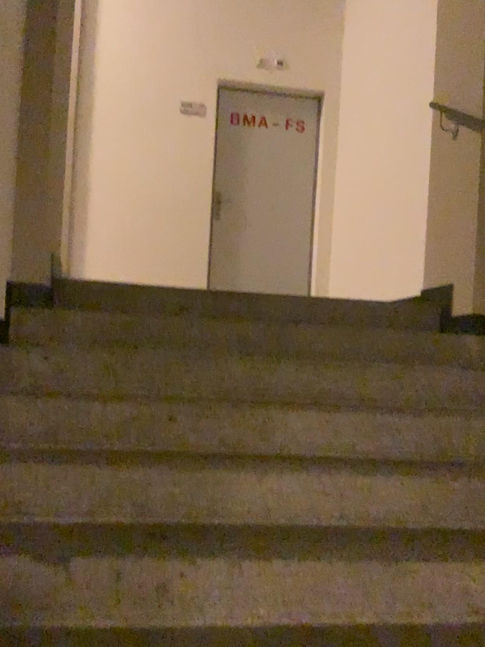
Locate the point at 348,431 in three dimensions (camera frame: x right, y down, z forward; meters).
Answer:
(0.38, 0.38, 2.28)

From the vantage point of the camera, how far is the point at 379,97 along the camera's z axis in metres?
4.56

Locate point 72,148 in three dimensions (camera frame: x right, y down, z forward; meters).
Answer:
(-0.82, -0.84, 3.15)

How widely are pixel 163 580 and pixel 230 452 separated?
64 centimetres

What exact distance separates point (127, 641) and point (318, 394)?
1296mm

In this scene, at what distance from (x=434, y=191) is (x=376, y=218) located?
45.2 inches

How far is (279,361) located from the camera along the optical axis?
2657mm

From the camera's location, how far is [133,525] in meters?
1.73

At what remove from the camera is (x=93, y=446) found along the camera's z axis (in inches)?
79.5

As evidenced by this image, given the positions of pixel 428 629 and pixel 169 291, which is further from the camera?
pixel 169 291

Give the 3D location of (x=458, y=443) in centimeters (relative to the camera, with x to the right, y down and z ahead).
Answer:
(77, 43, 232)

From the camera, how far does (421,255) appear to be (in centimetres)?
369

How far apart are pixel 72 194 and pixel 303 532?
2.21 metres

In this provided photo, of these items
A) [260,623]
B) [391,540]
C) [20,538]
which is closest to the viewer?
[260,623]

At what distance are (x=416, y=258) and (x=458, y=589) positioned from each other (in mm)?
2785

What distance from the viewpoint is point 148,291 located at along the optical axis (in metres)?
2.96

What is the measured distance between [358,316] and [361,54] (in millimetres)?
2645

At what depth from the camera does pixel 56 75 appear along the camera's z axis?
2.81 metres

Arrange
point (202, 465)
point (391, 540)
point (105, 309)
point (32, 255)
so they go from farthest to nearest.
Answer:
1. point (105, 309)
2. point (32, 255)
3. point (202, 465)
4. point (391, 540)

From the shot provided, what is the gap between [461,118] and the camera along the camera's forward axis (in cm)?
321

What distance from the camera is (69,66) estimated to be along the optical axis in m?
2.94

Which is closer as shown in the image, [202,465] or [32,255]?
[202,465]

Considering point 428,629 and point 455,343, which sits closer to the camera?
point 428,629
